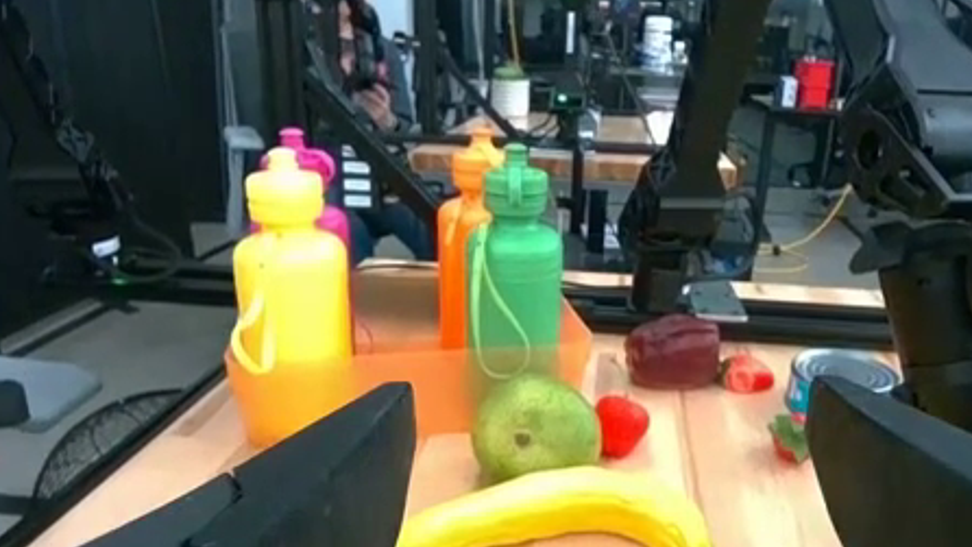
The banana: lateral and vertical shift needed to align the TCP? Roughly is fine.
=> Left: 5 mm, down: 191 mm
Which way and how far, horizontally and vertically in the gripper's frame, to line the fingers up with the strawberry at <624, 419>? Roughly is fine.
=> Right: 32 mm, down: 196 mm
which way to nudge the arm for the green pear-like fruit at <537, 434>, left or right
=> Left
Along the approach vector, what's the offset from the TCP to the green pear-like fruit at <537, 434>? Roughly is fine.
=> Approx. 270 mm
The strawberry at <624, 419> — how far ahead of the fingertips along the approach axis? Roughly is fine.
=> Approx. 333 mm
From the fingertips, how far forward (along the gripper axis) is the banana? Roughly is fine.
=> Approx. 236 mm
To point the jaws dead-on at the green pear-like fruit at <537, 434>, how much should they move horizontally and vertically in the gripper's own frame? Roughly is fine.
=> Left: 26 mm, down: 170 mm
